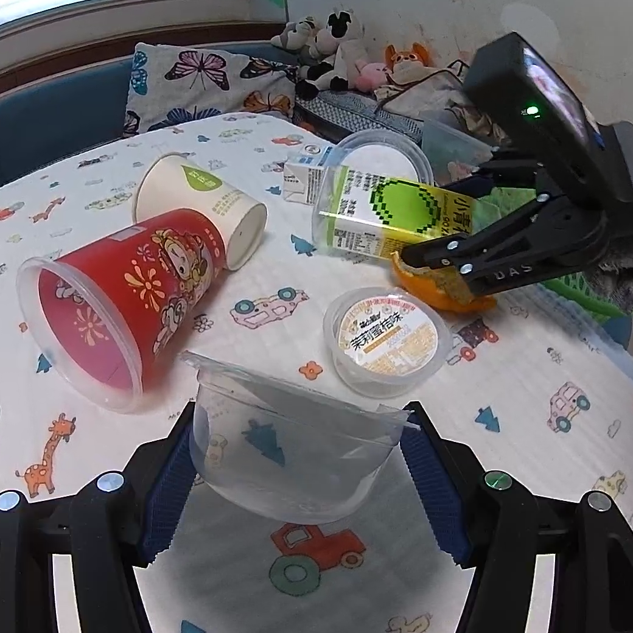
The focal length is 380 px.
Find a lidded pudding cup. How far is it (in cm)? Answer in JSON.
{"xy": [383, 339], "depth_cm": 20.6}
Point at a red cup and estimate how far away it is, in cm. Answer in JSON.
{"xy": [118, 295], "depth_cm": 15.1}
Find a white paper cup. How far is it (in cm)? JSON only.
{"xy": [205, 203], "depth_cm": 23.7}
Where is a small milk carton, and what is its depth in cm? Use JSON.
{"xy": [302, 179], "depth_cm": 33.1}
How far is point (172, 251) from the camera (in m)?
0.191
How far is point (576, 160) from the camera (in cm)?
12.1
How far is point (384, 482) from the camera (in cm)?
17.1
